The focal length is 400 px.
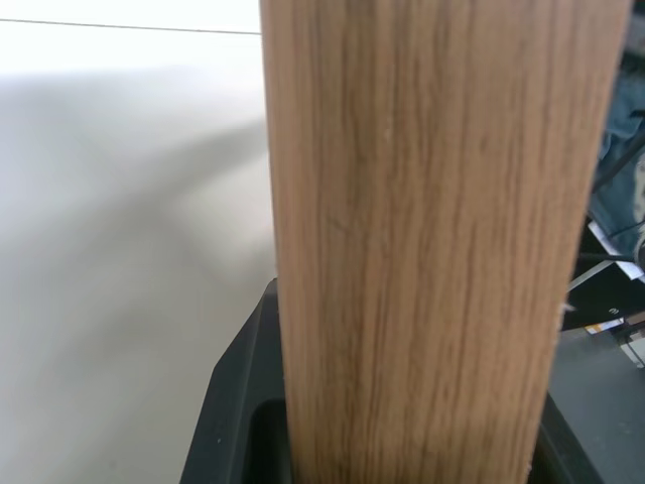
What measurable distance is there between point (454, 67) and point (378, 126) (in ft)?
0.037

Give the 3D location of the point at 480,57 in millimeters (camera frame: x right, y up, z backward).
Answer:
(19, 22, -47)

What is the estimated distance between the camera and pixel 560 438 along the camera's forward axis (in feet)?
0.206

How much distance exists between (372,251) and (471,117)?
21 mm

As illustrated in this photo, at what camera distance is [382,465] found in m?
0.059

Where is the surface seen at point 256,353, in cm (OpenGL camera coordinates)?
(-1.1, -1.9, -6.9)

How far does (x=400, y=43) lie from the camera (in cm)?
4.7

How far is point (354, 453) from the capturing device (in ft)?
0.192

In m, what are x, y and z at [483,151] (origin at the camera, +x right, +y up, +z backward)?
(0.020, 0.012, -0.050)

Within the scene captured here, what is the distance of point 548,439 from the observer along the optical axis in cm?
6.2

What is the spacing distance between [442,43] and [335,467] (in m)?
0.060

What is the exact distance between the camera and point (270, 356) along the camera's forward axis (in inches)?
2.69

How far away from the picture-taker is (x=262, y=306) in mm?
79

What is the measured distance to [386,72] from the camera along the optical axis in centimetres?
4.8

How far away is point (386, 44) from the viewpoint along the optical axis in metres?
0.047

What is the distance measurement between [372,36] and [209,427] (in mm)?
59

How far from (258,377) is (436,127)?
4.7 centimetres
